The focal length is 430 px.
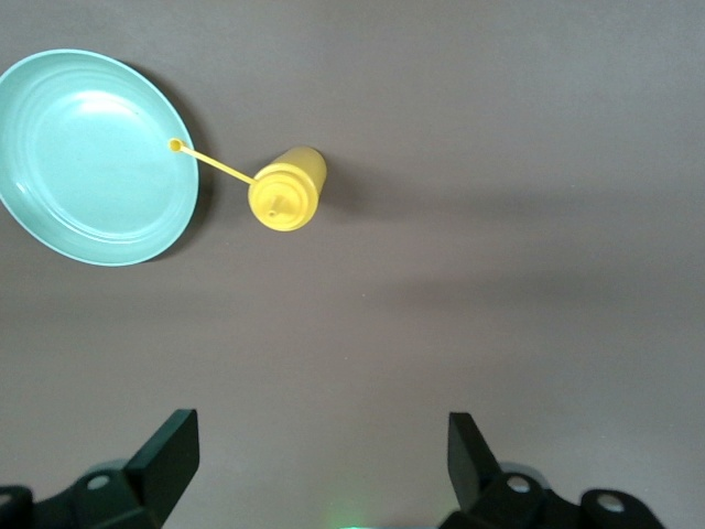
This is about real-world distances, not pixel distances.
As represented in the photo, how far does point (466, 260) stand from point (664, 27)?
273 millimetres

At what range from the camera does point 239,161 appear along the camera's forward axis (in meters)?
0.42

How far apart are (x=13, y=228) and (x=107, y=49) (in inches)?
8.50

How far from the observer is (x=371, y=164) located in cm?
42.1

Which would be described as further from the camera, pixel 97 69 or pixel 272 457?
pixel 272 457

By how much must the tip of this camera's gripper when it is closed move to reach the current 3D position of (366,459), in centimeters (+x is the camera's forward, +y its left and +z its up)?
(39.0, -2.5, -19.1)

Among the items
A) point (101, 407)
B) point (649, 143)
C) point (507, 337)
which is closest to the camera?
point (649, 143)

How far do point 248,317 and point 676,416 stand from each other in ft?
1.78

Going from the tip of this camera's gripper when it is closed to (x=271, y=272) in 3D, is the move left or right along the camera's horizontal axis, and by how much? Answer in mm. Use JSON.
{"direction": "left", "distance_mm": 80}

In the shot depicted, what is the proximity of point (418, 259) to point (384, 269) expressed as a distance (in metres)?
0.04

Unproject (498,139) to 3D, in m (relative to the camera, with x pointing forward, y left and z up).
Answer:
(0.413, -0.139, 0.124)

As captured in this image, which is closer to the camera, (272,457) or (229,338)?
(229,338)

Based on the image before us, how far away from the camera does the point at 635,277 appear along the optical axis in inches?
18.28

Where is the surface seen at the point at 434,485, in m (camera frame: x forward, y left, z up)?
(0.570, -0.107, -0.295)

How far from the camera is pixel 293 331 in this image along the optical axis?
48.8 centimetres

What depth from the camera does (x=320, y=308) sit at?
47.7cm

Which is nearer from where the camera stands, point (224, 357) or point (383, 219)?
point (383, 219)

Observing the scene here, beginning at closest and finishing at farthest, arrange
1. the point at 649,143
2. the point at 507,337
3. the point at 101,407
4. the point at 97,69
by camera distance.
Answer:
1. the point at 97,69
2. the point at 649,143
3. the point at 507,337
4. the point at 101,407

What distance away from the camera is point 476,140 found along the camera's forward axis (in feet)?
1.35

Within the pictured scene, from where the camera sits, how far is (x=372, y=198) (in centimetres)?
43.3

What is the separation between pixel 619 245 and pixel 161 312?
50.8cm

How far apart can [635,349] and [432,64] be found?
0.40 m

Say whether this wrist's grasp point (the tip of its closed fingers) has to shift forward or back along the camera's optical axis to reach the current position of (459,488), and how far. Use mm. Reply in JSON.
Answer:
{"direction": "back", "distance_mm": 34}

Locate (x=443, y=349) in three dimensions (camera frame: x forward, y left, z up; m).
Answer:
(0.496, -0.102, -0.097)

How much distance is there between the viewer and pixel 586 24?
0.38m

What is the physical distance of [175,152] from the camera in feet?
1.35

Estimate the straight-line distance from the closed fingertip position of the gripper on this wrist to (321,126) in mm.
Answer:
313
